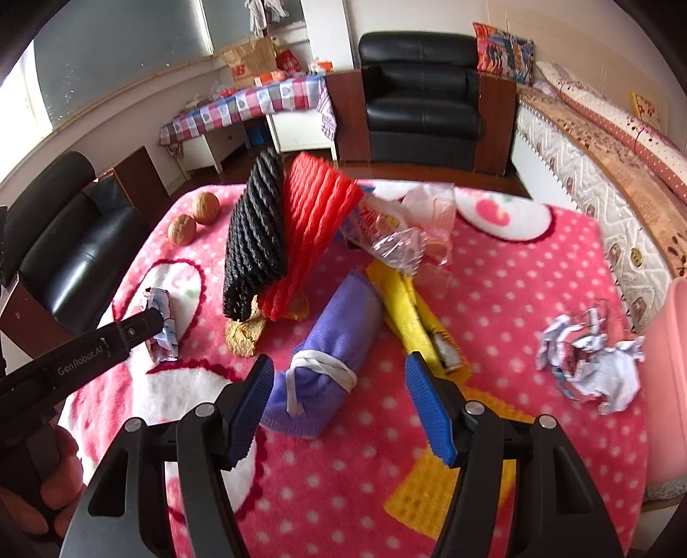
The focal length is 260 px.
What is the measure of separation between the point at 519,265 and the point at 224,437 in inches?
8.77

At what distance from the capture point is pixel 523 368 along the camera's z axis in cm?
13.3

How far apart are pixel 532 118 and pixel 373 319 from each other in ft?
3.932

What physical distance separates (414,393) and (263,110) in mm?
1591

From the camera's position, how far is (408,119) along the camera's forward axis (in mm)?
1030

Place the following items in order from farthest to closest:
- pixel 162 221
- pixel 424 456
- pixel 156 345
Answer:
pixel 162 221 → pixel 156 345 → pixel 424 456

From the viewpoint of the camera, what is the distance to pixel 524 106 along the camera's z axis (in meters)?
0.743

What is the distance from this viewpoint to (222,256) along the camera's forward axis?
0.235 m

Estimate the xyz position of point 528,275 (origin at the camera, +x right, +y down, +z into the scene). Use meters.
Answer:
(0.149, -0.012, 0.172)

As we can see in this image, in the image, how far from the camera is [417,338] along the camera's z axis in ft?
0.427

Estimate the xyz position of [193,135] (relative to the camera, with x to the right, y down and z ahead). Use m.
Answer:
(-1.005, -1.058, 1.355)

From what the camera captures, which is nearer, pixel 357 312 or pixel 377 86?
pixel 357 312

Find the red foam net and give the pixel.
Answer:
(313, 223)

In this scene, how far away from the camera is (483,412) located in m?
0.070

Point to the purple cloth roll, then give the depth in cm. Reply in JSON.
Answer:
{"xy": [334, 344], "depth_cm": 13.6}

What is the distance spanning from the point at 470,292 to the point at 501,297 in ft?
0.080

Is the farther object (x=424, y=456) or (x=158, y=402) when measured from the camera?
(x=158, y=402)

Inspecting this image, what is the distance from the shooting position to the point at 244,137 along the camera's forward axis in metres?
1.771

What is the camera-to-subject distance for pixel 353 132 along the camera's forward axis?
1184mm
